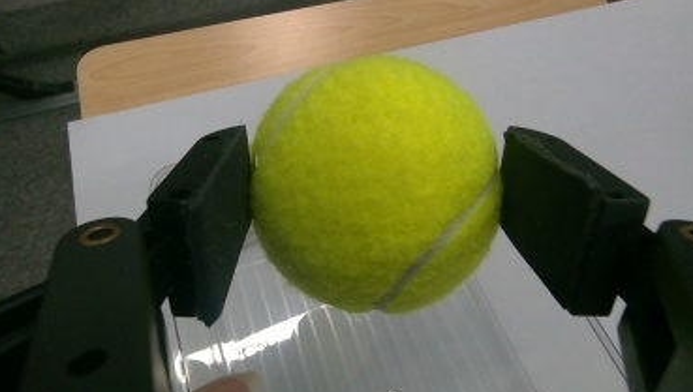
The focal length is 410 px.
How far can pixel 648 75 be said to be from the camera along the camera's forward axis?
0.347m

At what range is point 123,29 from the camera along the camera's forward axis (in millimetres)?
1253

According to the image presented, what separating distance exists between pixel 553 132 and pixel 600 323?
143 mm

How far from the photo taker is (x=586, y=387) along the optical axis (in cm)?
22.1

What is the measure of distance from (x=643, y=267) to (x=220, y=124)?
268 mm

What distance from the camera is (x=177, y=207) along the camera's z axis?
0.073 m

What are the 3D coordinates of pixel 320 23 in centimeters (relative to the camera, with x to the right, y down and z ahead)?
(-2.5, -16.3, 38.3)

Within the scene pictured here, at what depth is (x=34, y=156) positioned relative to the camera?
38.77 inches

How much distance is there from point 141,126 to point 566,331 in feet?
0.995

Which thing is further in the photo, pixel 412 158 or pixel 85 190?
pixel 85 190

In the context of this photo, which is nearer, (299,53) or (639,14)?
(299,53)

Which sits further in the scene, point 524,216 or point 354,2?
point 354,2

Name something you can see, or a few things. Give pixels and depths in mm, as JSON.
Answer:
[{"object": "ball", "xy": [376, 182], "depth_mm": 84}, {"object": "tray", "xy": [355, 361], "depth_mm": 216}]

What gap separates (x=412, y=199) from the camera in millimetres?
84

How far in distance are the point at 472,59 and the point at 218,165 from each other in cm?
31.0

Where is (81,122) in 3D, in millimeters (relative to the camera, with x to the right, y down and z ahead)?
(-185, -51, 284)

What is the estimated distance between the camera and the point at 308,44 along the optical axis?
368 mm

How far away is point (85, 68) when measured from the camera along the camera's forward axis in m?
0.335
